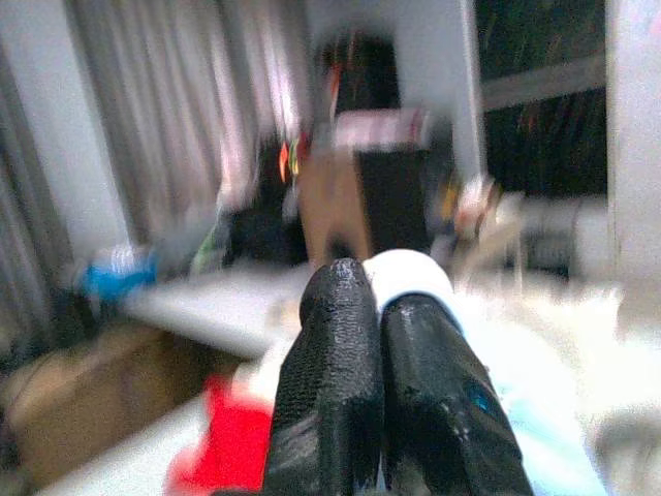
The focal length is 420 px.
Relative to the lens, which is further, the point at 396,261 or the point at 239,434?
the point at 239,434

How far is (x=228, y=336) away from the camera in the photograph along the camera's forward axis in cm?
81.0

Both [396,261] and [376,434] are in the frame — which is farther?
[396,261]

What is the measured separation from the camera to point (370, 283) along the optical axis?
8.4 centimetres

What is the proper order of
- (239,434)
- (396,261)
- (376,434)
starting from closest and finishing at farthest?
(376,434) < (396,261) < (239,434)

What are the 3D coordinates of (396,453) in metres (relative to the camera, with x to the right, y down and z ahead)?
(0.009, 0.030, 0.063)

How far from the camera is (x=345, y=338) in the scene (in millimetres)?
65

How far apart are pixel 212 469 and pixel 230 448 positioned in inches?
1.22

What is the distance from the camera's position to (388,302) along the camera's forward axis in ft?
0.256

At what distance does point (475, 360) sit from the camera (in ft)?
0.220

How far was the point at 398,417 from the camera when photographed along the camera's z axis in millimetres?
61

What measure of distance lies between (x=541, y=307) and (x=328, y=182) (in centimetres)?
59.9

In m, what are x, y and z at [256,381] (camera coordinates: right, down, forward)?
(-0.116, 0.194, 0.624)

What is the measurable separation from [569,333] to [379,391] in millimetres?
461

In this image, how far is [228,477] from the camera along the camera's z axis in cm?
45.6

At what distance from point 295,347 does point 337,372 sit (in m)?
0.013

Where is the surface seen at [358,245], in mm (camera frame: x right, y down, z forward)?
(55, -13, 973)

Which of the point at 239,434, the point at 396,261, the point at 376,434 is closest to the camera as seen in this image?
the point at 376,434

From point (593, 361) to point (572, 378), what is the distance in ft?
0.089

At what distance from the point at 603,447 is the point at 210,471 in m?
0.397

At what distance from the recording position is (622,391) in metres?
0.382

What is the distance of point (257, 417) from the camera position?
21.18 inches
